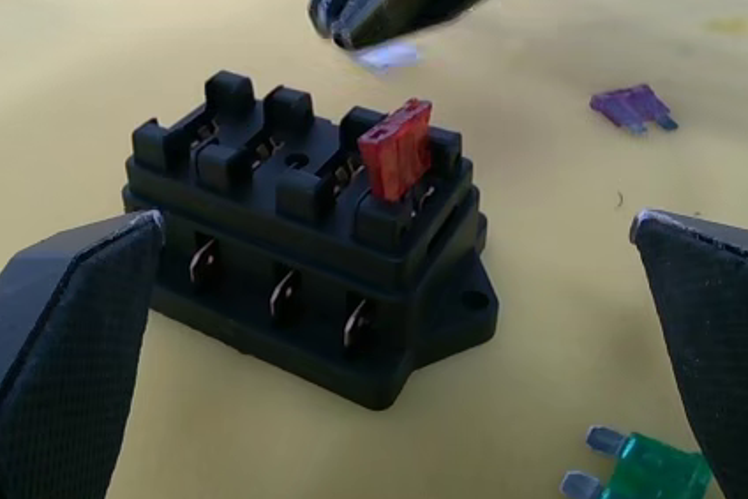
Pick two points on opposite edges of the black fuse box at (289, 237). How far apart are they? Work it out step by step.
Real size ≈ 8.0 cm
Endpoints: (123, 192), (493, 292)
Size in pixels = √((493 - 123)² + (292 - 192)²) = 383 px
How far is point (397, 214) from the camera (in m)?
0.119
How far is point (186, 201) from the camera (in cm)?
14.0
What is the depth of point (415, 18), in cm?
11.1
